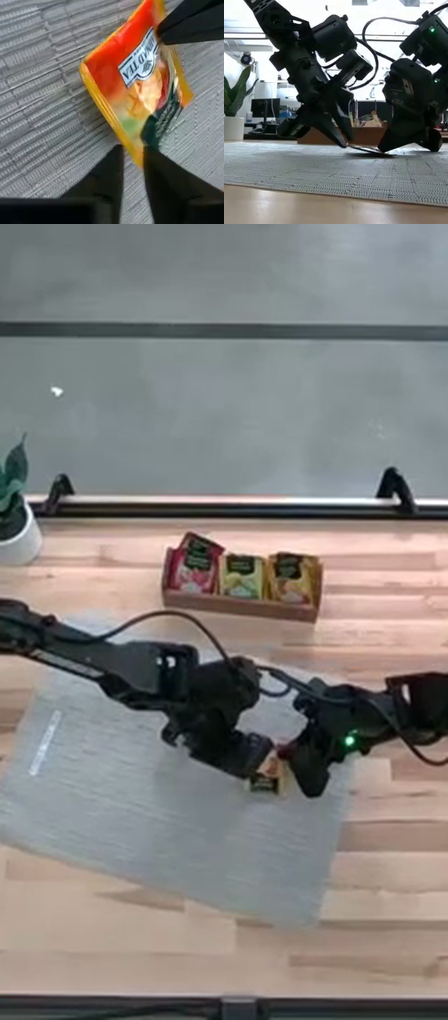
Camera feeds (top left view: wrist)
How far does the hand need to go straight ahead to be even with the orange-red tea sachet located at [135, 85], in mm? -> 9
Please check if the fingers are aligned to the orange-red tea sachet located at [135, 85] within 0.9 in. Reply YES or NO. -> NO
